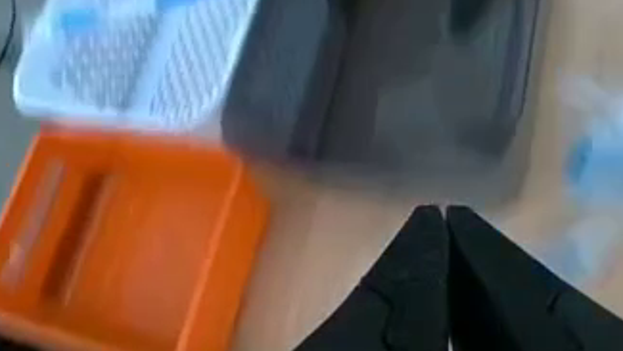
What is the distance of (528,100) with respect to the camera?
1.033 feet

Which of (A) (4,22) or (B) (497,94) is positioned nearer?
(B) (497,94)

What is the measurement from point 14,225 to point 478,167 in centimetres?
26.4

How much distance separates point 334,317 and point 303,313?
10.74 inches

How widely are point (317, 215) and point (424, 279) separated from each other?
27.5 cm

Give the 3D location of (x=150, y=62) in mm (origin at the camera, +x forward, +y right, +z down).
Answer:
(433, -108, -78)

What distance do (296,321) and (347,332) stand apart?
0.28 metres

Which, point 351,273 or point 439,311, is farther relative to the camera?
point 351,273

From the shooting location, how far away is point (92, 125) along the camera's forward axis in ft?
1.14

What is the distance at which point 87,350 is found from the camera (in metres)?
0.32

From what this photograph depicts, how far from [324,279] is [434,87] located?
0.397 feet

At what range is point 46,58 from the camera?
377 millimetres

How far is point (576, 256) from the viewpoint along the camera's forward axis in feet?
0.93

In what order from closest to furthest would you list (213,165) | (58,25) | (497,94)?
(497,94) < (213,165) < (58,25)

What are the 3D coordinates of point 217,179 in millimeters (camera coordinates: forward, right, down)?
(370, -53, 2)

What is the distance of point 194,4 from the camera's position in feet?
1.45

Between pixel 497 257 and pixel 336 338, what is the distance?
29mm

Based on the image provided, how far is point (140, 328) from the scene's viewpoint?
37.3cm

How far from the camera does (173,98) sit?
1.380 feet

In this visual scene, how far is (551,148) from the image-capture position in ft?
0.99

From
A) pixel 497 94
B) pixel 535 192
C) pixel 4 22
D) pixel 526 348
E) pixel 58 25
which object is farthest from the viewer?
pixel 4 22

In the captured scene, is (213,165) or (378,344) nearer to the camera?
(378,344)

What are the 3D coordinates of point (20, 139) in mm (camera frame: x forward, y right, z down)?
(1787, -787, -104)
